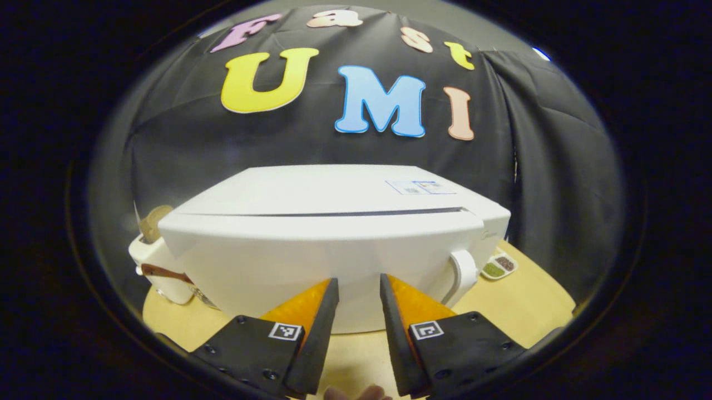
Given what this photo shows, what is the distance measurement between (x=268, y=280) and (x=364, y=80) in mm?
703

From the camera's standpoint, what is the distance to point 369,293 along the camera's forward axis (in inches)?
6.16

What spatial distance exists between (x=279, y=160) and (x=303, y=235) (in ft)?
1.677

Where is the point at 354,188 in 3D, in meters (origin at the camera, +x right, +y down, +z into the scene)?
(-0.003, -0.021, 0.220)

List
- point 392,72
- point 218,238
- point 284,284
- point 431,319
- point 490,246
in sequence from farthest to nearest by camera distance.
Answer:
point 392,72
point 490,246
point 284,284
point 218,238
point 431,319

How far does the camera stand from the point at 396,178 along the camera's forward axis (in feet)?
0.933

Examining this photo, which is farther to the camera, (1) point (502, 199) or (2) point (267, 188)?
(1) point (502, 199)

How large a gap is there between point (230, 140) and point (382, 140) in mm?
544

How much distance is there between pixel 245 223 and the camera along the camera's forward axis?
122 millimetres

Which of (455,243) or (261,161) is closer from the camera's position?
(455,243)

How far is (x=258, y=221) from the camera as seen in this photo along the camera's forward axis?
12.7cm

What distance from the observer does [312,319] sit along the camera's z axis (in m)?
0.079

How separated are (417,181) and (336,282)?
208 mm

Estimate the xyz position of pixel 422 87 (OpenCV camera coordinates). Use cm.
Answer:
(27.6, -55.1, 55.5)

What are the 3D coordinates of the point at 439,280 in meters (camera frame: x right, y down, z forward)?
(0.093, 0.099, 0.167)

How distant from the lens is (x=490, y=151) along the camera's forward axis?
73.1 centimetres

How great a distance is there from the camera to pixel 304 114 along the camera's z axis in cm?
50.7

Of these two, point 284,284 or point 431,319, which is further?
point 284,284

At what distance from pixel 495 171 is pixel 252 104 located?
1.201 m

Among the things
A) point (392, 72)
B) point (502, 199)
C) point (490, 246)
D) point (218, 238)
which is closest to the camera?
point (218, 238)

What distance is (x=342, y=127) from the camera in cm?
56.2

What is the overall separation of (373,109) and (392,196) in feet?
1.723

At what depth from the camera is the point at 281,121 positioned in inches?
19.32
